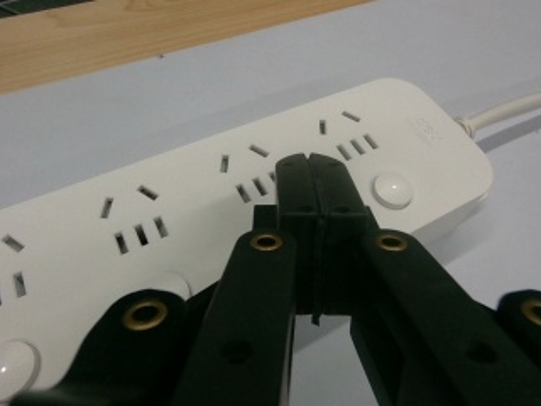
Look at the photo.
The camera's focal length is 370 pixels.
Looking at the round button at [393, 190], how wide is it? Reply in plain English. Close to 0.5 inches.
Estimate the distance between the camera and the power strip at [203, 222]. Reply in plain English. 4.7 inches or so.
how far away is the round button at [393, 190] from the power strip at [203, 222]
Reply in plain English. Around 2.6 inches.
